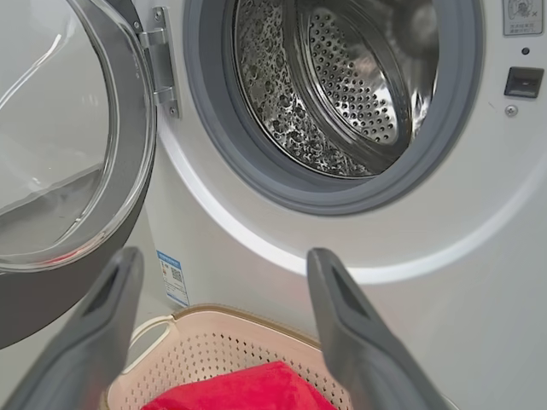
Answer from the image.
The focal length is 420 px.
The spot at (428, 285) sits 0.415 m from the camera.
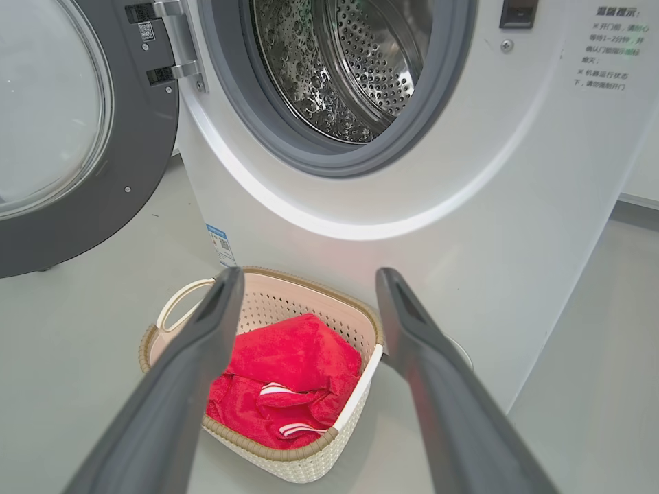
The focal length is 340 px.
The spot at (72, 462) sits 0.406 m from the camera.
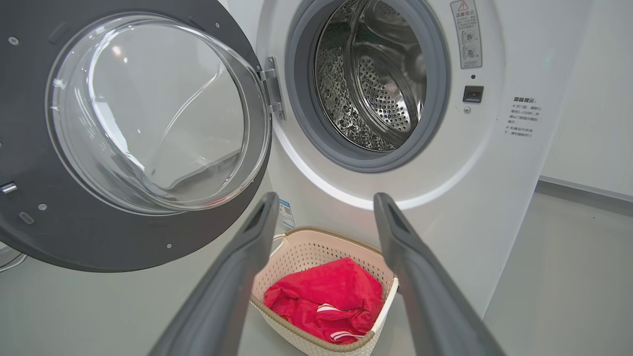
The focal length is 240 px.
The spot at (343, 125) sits 0.499 m from the camera.
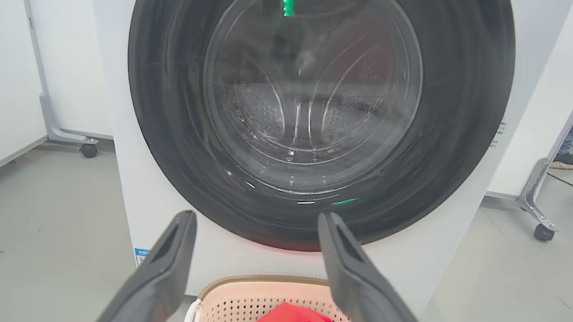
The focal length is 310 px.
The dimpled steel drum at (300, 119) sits 0.477 m from the camera.
